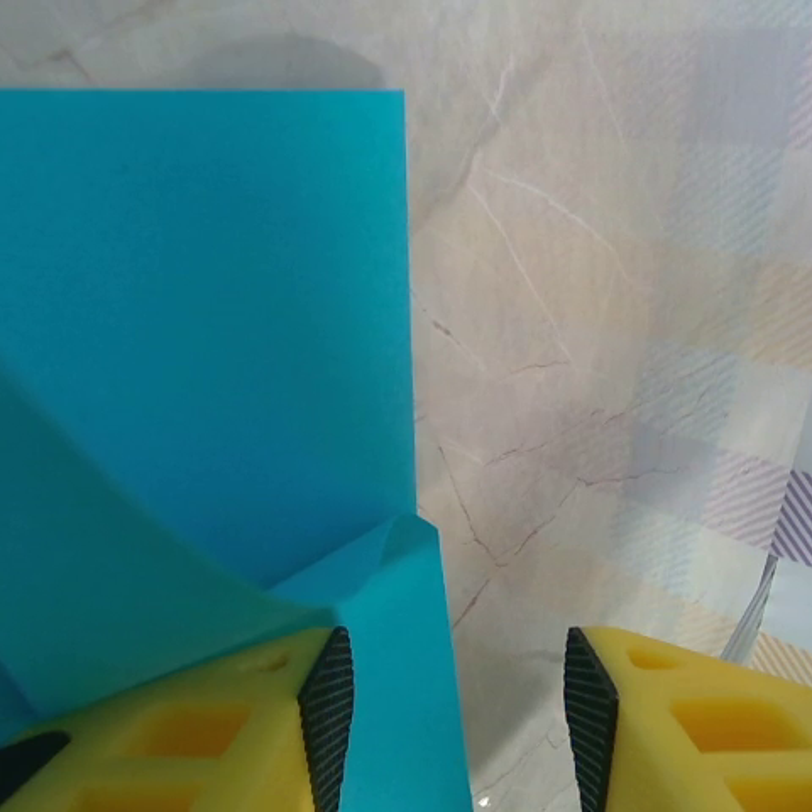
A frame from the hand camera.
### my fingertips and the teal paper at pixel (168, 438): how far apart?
0.051 m

